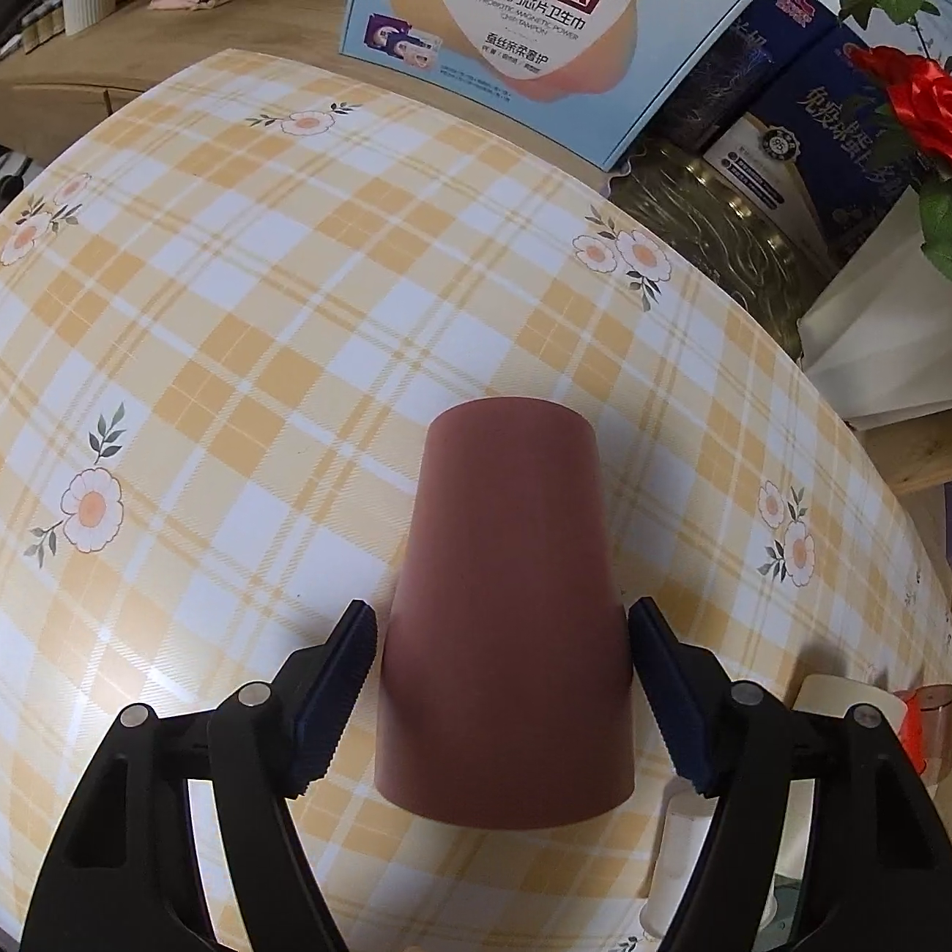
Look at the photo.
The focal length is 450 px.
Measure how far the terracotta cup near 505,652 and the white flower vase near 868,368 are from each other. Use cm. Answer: 34.9 cm.
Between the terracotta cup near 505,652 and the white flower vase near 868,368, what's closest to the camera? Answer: The terracotta cup.
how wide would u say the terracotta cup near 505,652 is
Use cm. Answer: 5.3 cm.
